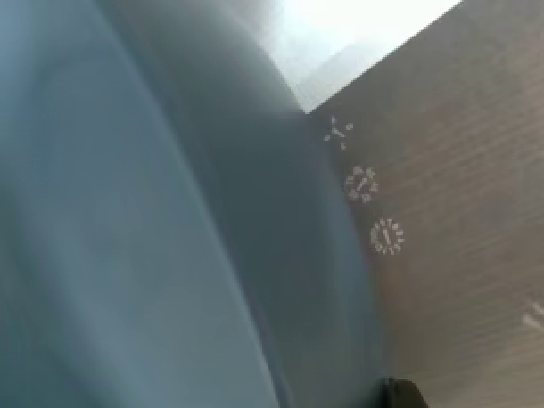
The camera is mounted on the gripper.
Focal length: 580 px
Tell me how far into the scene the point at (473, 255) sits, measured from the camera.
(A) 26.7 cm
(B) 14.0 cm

(B) 14.0 cm

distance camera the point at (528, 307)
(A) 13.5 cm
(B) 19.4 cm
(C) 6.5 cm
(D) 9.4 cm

(A) 13.5 cm

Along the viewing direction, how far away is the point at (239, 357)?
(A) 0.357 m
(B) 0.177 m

(B) 0.177 m

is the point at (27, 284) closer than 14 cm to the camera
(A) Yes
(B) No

(B) No

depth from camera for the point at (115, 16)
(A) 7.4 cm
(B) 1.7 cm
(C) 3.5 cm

(A) 7.4 cm

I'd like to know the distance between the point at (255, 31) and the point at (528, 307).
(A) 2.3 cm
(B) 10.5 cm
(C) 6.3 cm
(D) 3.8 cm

(B) 10.5 cm

